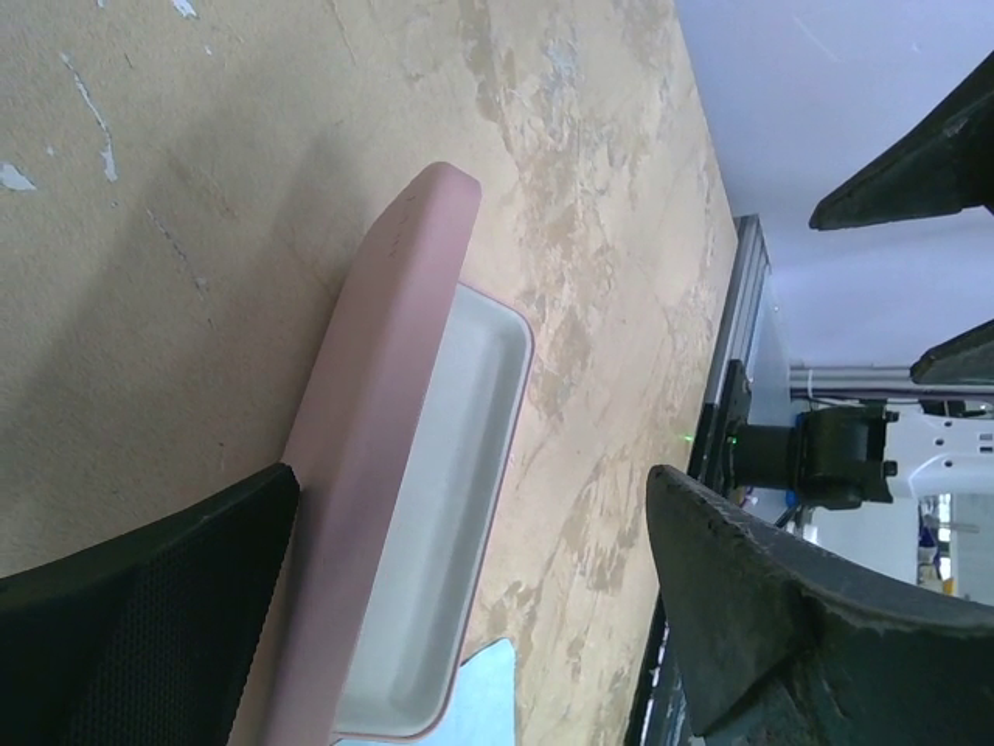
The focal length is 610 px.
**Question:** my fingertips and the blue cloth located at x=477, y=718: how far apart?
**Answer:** roughly 196 millimetres

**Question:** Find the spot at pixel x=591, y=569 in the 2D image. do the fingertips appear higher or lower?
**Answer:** higher

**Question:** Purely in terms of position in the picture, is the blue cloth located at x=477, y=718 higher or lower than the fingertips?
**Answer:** lower

